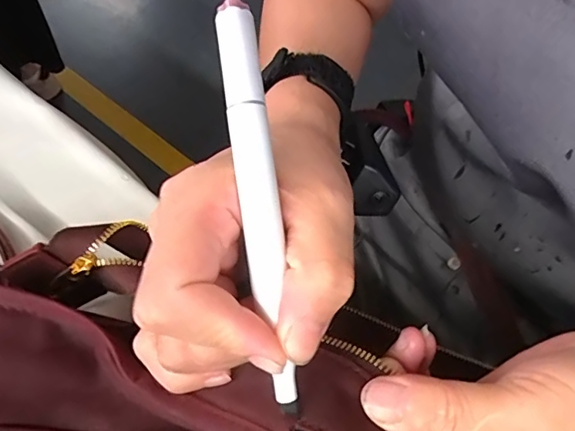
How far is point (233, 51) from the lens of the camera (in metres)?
0.157

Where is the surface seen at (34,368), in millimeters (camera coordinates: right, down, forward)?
(-90, 54, 182)

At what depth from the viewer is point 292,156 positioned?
0.182 meters

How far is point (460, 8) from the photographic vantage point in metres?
0.186

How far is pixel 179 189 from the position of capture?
16.0 cm

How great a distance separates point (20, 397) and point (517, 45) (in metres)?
0.216

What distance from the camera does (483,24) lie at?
0.179 meters

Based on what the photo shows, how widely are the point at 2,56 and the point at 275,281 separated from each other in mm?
1211

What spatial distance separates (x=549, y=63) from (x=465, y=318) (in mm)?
200

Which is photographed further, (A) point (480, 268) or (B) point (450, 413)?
(A) point (480, 268)

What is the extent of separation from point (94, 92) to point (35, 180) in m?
1.212

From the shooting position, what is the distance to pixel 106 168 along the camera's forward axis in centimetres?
27.7

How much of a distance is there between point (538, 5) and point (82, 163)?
0.236 metres

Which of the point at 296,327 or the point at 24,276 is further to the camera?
the point at 24,276

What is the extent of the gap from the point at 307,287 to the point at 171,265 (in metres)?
0.040

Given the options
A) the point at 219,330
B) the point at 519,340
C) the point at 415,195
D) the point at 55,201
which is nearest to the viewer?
the point at 219,330

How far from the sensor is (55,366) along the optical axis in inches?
7.28

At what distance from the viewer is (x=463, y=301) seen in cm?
31.9

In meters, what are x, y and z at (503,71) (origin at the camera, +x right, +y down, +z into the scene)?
(0.081, -0.054, 0.178)

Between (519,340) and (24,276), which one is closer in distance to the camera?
(24,276)

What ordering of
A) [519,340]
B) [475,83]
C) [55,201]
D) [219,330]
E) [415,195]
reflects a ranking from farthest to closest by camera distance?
1. [415,195]
2. [519,340]
3. [55,201]
4. [475,83]
5. [219,330]

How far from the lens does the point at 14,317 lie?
0.182 m

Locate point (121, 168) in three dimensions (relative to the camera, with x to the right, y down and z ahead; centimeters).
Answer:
(-9.4, -2.7, 28.0)
